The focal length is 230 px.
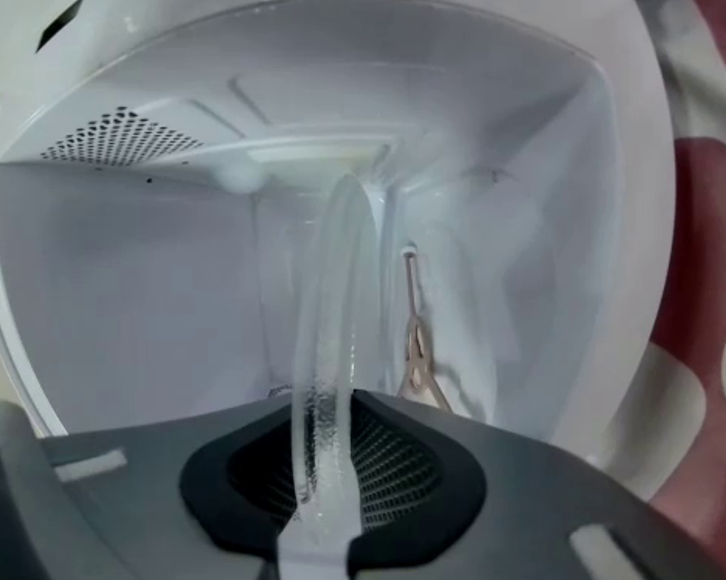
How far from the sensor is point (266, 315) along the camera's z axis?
0.318 m

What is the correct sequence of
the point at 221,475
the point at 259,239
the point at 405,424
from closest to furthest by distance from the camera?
the point at 221,475, the point at 405,424, the point at 259,239

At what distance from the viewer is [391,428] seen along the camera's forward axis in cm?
7.7

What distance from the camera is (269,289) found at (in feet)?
1.019

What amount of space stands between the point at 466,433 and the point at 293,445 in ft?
0.204

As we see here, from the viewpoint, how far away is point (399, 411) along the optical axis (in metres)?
0.086

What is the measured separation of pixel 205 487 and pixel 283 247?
29.0 centimetres

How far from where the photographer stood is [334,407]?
9.2 cm

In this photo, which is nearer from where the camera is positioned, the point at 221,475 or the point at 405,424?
the point at 221,475

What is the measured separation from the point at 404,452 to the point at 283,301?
11.06 inches

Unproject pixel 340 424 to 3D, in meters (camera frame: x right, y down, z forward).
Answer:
(-0.009, 0.057, 0.092)

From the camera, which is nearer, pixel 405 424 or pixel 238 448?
pixel 238 448

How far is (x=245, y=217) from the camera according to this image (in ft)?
0.864

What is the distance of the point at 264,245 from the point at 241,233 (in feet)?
0.130

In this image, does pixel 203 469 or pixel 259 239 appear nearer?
pixel 203 469

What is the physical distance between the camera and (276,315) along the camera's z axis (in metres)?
0.322

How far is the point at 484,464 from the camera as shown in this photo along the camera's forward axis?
5.5cm

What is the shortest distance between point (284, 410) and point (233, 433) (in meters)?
0.025

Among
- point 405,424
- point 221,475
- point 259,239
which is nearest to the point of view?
point 221,475

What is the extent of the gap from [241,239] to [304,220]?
0.084 m

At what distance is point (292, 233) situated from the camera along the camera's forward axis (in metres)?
0.297

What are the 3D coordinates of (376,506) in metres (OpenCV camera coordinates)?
(0.007, 0.093, 0.081)

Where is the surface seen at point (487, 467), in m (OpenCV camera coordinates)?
(0.036, 0.050, 0.053)
